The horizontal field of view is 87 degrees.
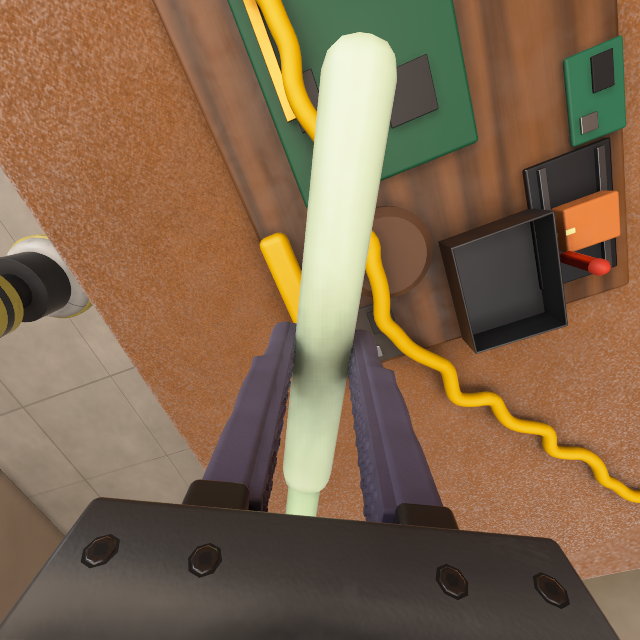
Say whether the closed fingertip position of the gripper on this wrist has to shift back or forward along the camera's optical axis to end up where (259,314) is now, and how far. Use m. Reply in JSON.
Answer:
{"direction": "forward", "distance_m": 0.293}

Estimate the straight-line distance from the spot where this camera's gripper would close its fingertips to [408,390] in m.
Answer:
0.372

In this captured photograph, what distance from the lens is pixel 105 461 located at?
1.561 meters

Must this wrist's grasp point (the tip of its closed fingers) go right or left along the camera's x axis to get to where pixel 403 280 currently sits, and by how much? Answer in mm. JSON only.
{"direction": "right", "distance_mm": 98}

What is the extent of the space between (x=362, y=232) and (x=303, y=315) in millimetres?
41

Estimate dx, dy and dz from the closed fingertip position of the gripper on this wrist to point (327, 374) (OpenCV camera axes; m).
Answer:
(0.002, 0.013, -0.023)

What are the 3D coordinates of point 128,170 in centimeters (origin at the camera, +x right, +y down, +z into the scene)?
(-22.5, -17.6, 39.5)

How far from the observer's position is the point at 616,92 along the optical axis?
13.48 inches

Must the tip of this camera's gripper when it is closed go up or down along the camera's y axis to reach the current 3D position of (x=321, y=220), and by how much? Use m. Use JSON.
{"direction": "up", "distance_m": 0.047}

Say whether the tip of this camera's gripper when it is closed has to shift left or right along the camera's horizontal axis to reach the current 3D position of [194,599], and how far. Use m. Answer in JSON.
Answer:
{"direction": "left", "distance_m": 0.018}

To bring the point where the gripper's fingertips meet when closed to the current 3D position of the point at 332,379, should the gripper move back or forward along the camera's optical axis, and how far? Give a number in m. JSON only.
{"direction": "back", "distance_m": 0.021}

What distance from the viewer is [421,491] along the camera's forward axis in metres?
0.077

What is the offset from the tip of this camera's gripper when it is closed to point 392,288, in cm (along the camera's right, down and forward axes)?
(8.6, -4.8, 23.6)

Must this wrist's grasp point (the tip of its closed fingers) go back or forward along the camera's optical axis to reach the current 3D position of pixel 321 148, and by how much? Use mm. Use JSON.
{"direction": "back", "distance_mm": 52}

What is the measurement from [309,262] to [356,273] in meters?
0.019

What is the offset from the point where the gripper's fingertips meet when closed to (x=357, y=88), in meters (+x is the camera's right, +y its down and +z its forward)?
(0.011, -0.084, -0.062)

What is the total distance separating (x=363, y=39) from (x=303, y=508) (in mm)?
207

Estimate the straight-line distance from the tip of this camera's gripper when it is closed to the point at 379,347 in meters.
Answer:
0.297

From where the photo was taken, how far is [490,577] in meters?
0.051

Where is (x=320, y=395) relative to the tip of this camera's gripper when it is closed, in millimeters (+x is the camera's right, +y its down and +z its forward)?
(-1, 23, -19)
